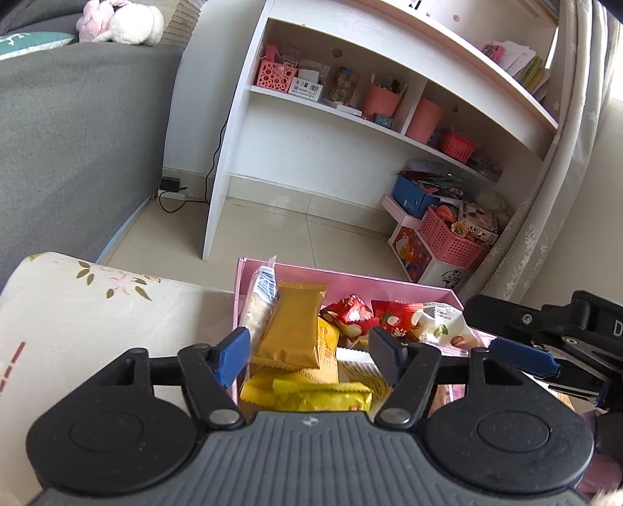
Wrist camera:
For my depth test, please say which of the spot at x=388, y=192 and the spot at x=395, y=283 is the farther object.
The spot at x=388, y=192.
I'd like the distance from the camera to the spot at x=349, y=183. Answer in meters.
1.106 m.
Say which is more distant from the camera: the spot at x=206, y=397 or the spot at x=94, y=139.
The spot at x=94, y=139.
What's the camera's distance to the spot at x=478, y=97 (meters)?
0.530 m.
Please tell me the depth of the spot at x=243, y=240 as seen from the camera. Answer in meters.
0.894 m.
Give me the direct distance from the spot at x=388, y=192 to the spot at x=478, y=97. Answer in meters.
0.629 m.
